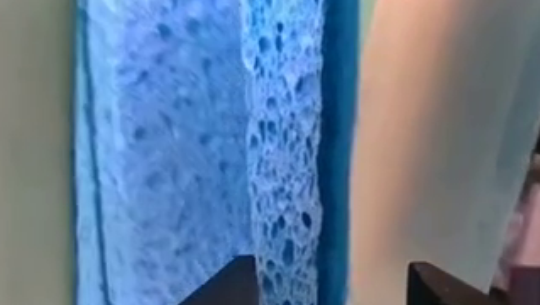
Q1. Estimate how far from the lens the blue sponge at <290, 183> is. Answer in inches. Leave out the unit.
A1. 4.0

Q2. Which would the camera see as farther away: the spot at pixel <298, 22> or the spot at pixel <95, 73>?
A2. spot at pixel <95, 73>

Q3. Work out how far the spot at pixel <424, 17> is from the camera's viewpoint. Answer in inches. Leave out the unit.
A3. 7.7

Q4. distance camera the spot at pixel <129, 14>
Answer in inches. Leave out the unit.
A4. 4.3

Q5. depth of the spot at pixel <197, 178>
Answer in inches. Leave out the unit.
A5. 4.7

